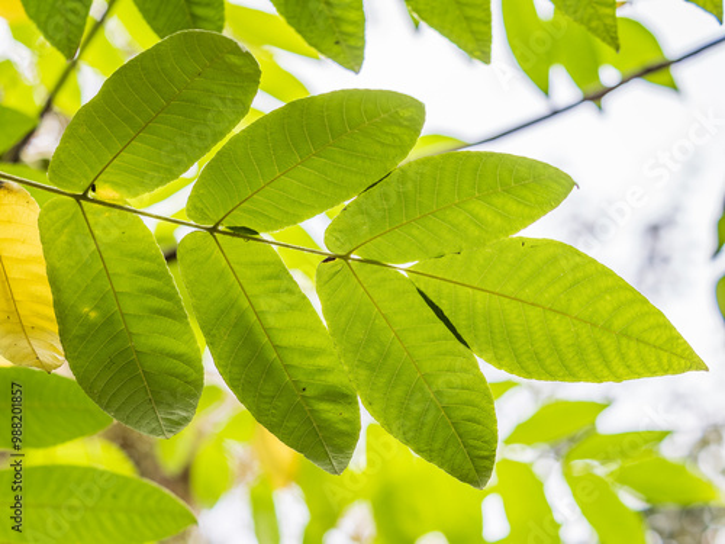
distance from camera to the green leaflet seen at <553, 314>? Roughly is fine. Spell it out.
three hundred eighteen millimetres
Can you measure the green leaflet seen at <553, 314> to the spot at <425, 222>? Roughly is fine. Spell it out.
fifty-nine millimetres
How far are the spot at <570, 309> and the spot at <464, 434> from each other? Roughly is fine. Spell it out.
sixty-two millimetres
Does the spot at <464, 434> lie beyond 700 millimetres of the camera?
no
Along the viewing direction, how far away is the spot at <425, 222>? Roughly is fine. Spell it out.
three hundred twenty-two millimetres
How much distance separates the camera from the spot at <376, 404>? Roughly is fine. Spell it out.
three hundred twenty-one millimetres
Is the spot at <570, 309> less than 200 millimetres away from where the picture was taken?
no
